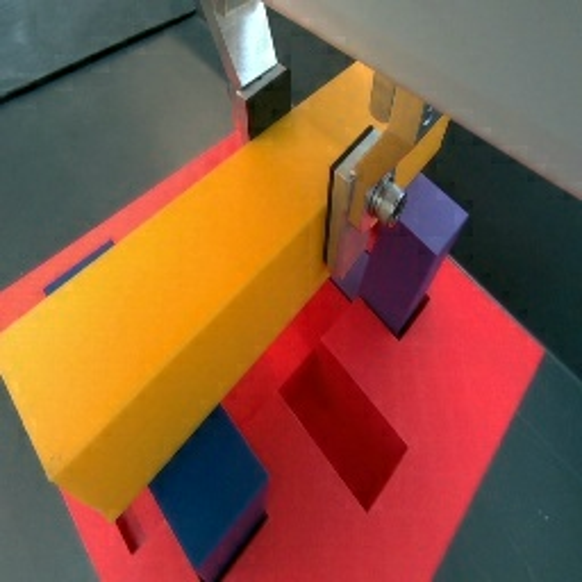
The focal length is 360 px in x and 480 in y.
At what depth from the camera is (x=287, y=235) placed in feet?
0.358

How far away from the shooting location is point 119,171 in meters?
0.316

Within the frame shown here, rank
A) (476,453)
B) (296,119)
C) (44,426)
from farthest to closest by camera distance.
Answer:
(476,453)
(296,119)
(44,426)

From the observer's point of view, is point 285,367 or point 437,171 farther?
point 437,171

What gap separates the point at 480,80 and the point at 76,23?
43.6 cm

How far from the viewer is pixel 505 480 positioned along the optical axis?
0.230 m

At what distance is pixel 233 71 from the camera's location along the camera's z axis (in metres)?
0.125

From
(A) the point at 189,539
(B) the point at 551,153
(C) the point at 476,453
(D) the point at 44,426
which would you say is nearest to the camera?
(B) the point at 551,153

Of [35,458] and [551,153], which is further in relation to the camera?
[35,458]

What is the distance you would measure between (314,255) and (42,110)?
0.349m

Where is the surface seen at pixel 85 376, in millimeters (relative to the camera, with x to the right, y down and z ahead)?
(-48, 15, 85)

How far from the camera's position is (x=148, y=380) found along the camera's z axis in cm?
8.5

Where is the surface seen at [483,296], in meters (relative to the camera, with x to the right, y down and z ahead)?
(0.125, 0.003, 0.222)

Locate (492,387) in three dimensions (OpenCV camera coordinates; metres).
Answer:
(0.116, 0.040, 0.196)

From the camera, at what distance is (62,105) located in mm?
346

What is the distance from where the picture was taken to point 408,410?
187mm

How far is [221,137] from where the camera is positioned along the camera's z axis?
1.134 ft

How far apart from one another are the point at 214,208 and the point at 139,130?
27.4 cm

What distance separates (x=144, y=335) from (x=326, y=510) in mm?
113

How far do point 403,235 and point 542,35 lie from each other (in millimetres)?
121

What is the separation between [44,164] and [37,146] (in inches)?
0.83

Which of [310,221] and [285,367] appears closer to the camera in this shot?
[310,221]

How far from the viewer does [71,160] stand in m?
0.317
